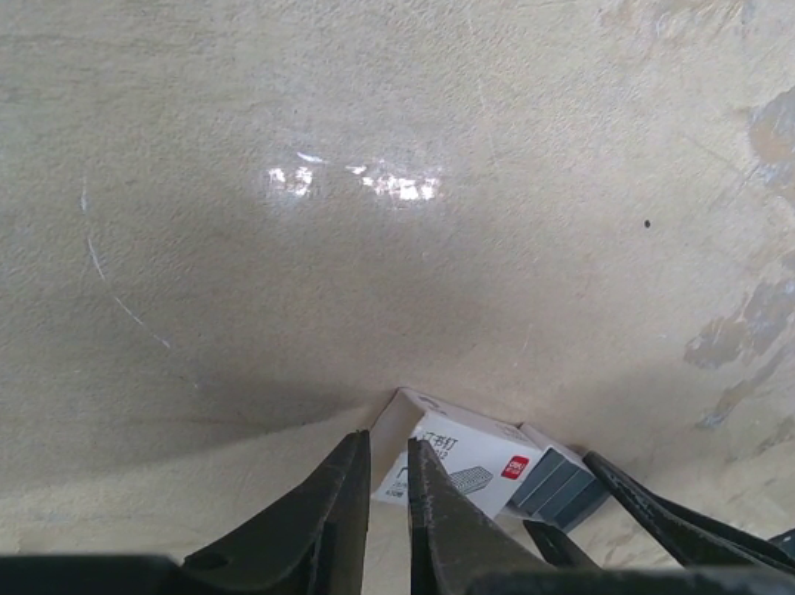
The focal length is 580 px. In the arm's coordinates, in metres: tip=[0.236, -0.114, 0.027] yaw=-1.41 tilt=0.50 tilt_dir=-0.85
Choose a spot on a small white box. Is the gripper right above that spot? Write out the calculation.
Small white box: pixel (488, 456)
Where the gripper would land: (363, 404)
Offset right in the picture ≈ 0.033 m
Offset up in the picture ≈ -0.020 m
Picture right, in the arm's axes = (cos(yaw), sin(yaw)) = (cos(-1.41), sin(-1.41)) = (0.160, -0.987)
Picture up, in the arm's axes = (-sin(yaw), cos(yaw)) = (0.987, 0.160)
Move = offset right · picture right + offset up · picture up = 0.033 · (0.160, -0.987) + (-0.020) · (0.987, 0.160) = (-0.014, -0.036) m
Goal = tip + move = (0.236, -0.114) + (-0.014, -0.036) = (0.222, -0.150) m
Length of the move = √((-0.014)² + (-0.036)²) = 0.039 m
Lined up (within 0.02 m)? 0.039 ≥ 0.02, so no
